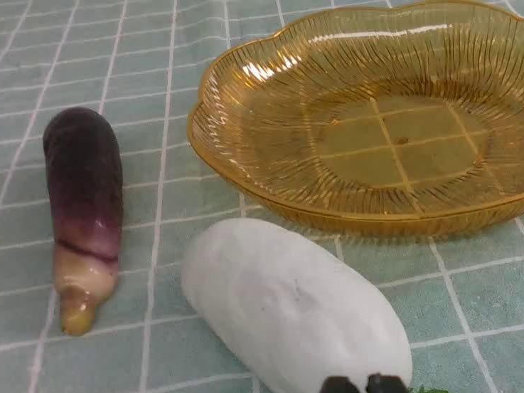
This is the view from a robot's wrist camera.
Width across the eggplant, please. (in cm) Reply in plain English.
I'd say 3.4cm.

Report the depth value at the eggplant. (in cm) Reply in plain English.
I'd say 32.1cm.

